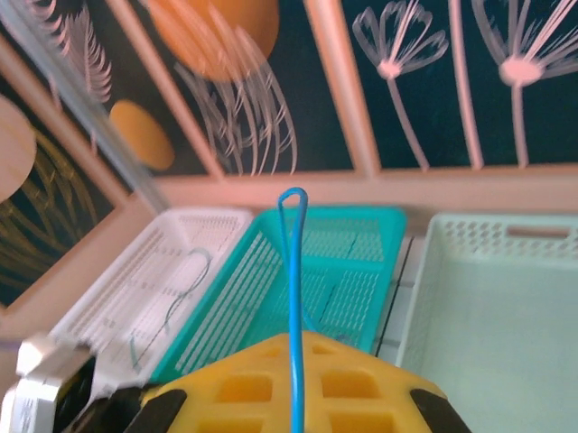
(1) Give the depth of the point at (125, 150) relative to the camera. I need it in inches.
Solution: 34.1in
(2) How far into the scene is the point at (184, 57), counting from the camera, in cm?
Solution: 60.2cm
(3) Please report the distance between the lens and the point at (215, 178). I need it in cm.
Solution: 80.1cm
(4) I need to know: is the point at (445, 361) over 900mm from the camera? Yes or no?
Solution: no
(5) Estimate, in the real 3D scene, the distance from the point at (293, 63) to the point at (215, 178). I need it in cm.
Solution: 35.5cm
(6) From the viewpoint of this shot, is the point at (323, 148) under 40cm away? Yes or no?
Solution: no
